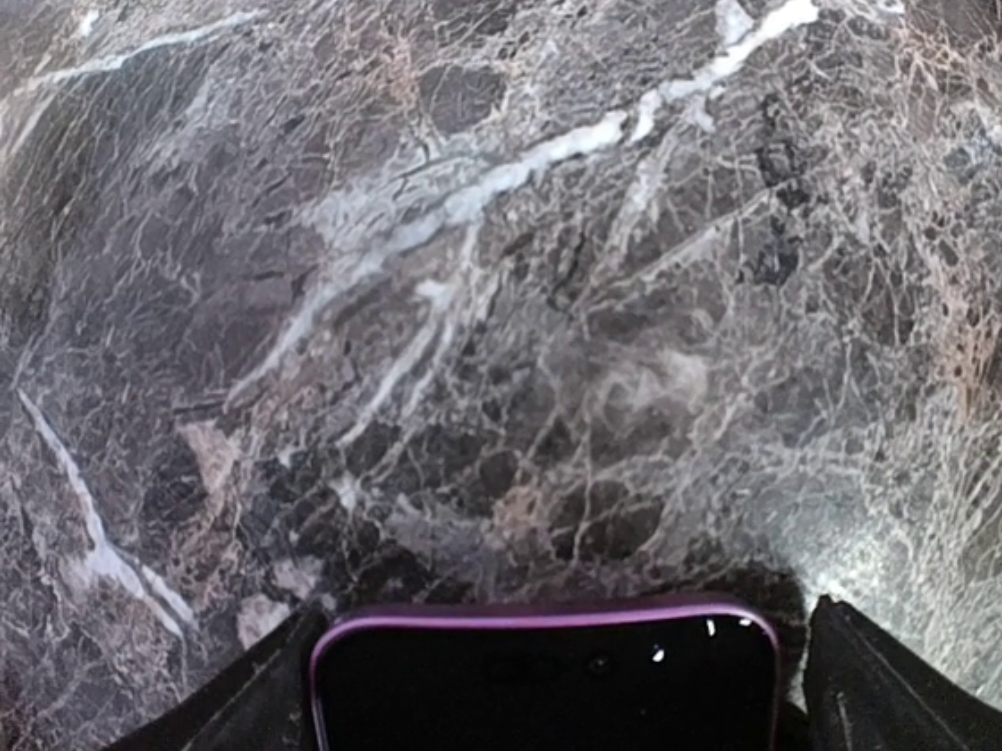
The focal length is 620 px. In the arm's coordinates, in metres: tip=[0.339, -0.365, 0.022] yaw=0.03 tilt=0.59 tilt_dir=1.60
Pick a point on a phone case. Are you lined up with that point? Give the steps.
Phone case: at (467, 617)
Going straight down, the gripper lands at: (572, 649)
Offset right in the picture ≈ -0.014 m
Offset up in the picture ≈ 0.011 m
Picture right, in the arm's axes = (cos(yaw), sin(yaw)) = (cos(0.03), sin(0.03)) = (1.000, 0.030)
Picture up, in the arm's axes = (-sin(yaw), cos(yaw)) = (-0.030, 1.000)
Move = offset right × picture right + offset up × picture up = -0.014 × (1.000, 0.030) + 0.011 × (-0.030, 1.000) = (-0.014, 0.011) m
New position = tip + move = (0.339, -0.365) + (-0.014, 0.011) = (0.325, -0.354) m
Length of the move = √((-0.014)² + 0.011²) = 0.018 m
Lined up (within 0.02 m)? 0.018 < 0.02, so yes
